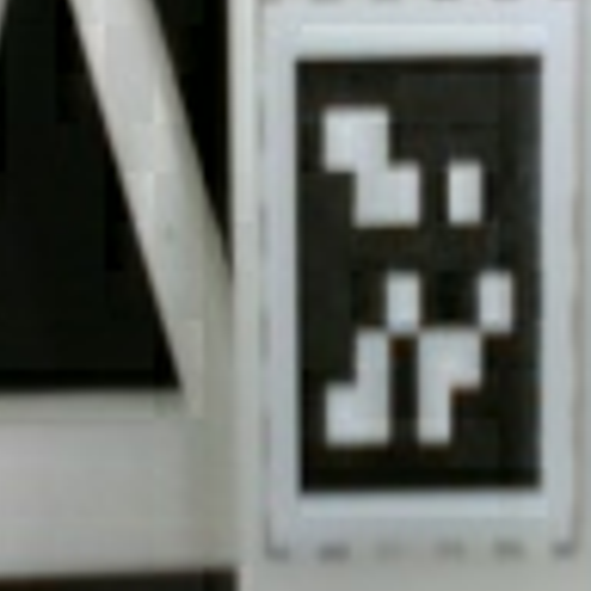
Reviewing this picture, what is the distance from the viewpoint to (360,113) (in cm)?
7.6

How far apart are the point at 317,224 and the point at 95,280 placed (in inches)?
1.58

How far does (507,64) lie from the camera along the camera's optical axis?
7.5 cm

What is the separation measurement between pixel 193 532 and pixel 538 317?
32 mm

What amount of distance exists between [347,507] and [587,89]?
0.026 meters

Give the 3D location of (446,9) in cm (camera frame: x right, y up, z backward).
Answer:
(1.2, 1.2, -7.5)

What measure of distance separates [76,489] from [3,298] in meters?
0.028

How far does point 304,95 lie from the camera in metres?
0.076

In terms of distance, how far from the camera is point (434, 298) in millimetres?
76

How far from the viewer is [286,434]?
7.7 centimetres

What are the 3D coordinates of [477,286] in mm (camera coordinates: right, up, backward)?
(14, 0, -76)

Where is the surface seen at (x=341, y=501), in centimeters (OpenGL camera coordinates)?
(0.4, -0.9, -7.7)

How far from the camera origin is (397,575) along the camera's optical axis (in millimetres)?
77

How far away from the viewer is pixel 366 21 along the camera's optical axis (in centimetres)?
7.5

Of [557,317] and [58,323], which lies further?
[58,323]

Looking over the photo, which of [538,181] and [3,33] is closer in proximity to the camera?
[538,181]

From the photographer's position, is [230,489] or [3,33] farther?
[3,33]

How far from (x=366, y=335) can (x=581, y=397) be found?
0.057ft

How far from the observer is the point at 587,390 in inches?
2.96

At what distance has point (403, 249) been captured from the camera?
76 mm
